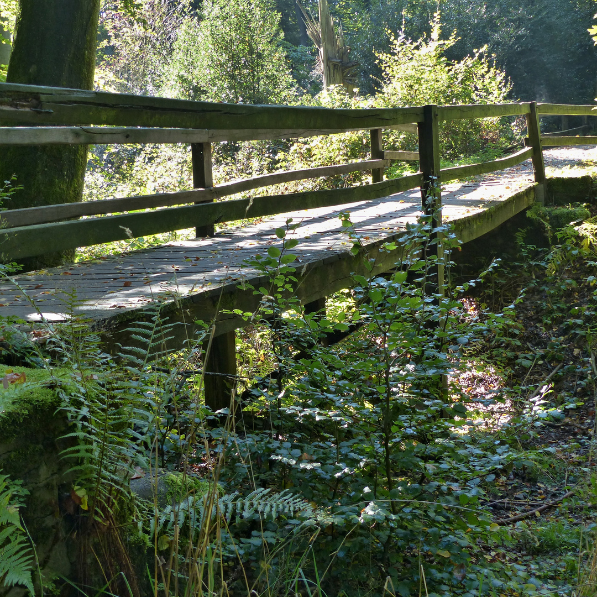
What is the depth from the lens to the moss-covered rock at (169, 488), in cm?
245.1
